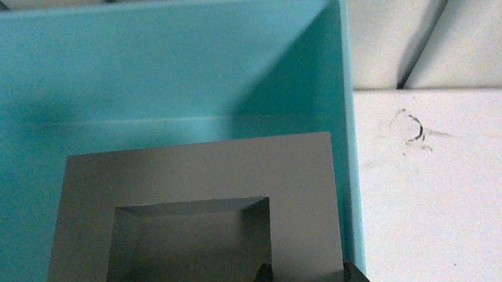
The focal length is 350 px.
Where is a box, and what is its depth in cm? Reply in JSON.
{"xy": [163, 244], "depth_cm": 11.8}
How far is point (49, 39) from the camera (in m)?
0.217
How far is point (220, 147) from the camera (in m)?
0.111
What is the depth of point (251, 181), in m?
0.105
